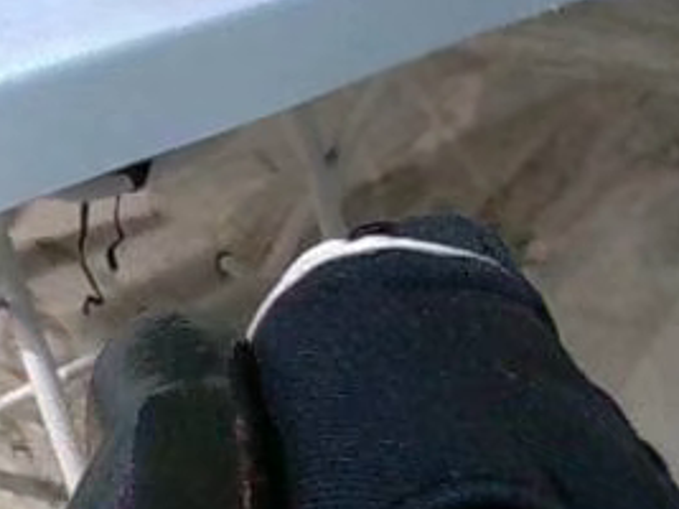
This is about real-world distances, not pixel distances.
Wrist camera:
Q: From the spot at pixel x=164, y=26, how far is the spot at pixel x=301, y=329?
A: around 242 millimetres
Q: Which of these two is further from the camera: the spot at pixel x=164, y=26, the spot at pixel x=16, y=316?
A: the spot at pixel x=16, y=316
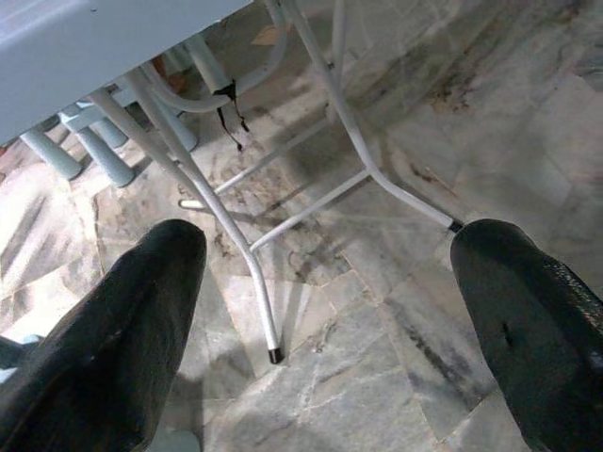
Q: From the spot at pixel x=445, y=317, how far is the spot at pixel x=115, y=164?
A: around 1146 millimetres
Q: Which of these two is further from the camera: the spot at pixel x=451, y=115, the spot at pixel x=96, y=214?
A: the spot at pixel x=96, y=214
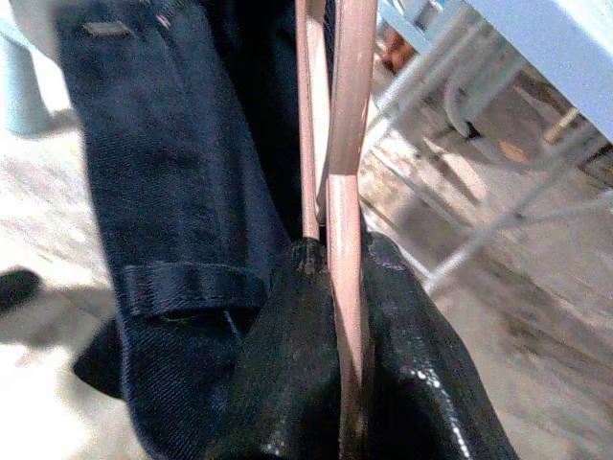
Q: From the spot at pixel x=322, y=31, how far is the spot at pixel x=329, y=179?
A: around 72 millimetres
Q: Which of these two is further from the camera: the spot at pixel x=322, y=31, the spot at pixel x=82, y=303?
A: the spot at pixel x=82, y=303
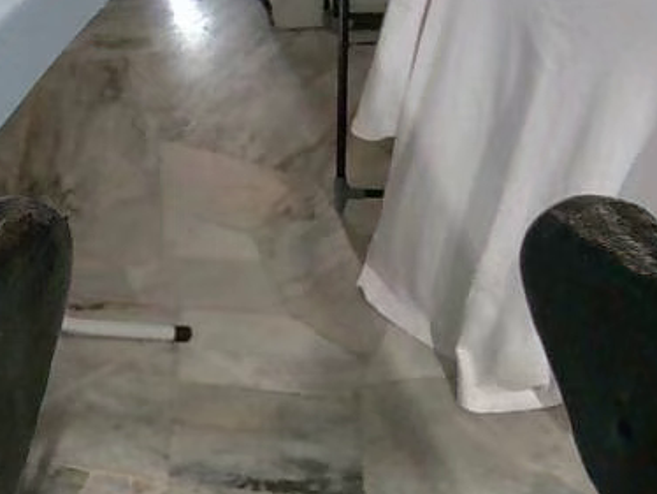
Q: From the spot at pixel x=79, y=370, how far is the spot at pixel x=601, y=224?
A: around 1088 millimetres
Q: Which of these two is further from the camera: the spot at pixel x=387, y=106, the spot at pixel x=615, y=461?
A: the spot at pixel x=387, y=106
